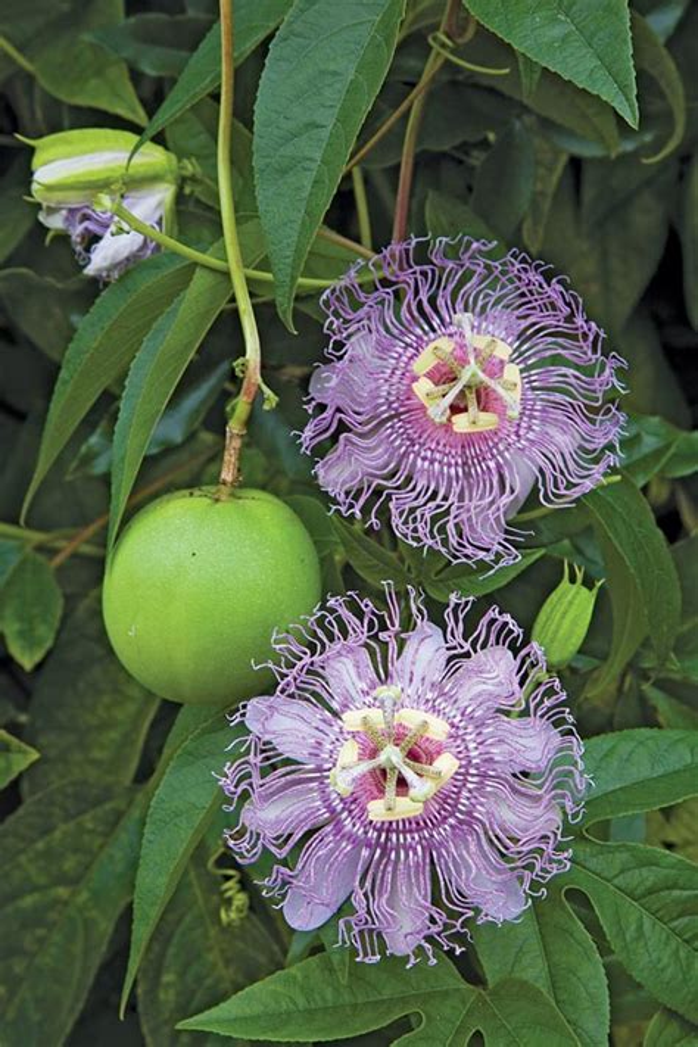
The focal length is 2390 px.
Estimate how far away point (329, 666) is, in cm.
50.2
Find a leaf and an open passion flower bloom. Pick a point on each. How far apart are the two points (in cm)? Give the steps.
Leaf: at (174, 825), depth ≈ 49.8 cm
Open passion flower bloom: at (404, 775), depth ≈ 49.8 cm
Difference across the image ≈ 4.9 cm
Depth difference = 49.8 - 49.8 = 0.0 cm
Total distance = √(difference across the image² + depth difference²) = √(4.9² + 0.0²) = 4.9 cm
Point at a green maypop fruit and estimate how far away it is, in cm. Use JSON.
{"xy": [208, 592], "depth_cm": 47.8}
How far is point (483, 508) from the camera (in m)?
0.524
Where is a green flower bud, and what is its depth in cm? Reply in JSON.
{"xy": [96, 167], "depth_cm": 55.0}
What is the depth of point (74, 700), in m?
0.652
